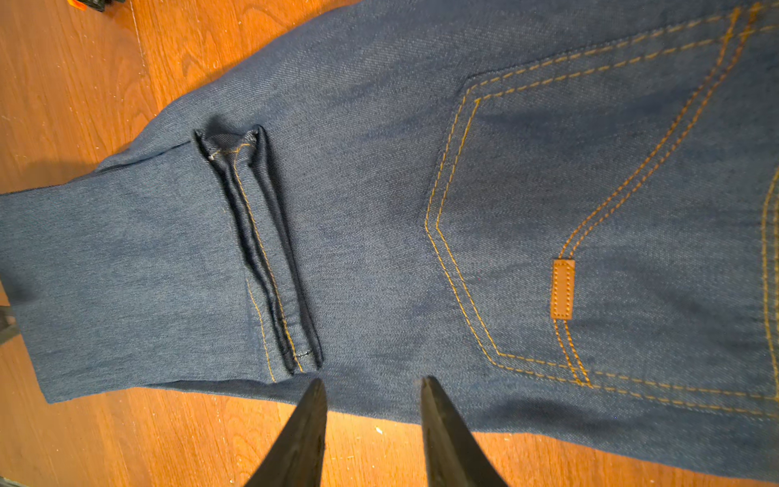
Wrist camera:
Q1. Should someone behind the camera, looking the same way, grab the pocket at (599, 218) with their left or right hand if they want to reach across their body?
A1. left

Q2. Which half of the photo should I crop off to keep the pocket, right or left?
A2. left

